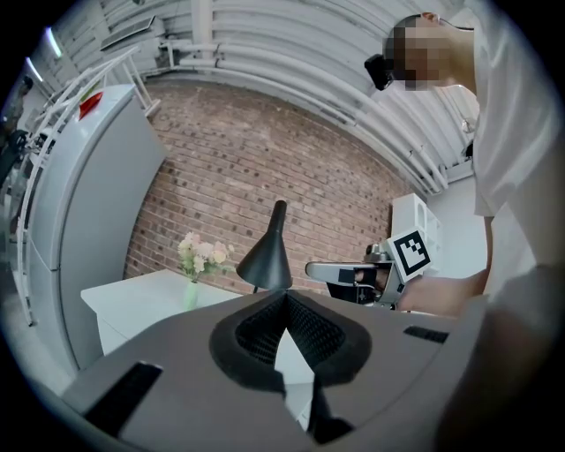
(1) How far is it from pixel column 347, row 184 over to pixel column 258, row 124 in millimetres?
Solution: 974
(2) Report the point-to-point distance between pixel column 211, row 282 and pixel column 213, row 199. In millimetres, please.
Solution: 552
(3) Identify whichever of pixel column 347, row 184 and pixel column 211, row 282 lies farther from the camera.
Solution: pixel column 347, row 184
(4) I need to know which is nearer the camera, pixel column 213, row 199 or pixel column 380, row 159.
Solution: pixel column 213, row 199
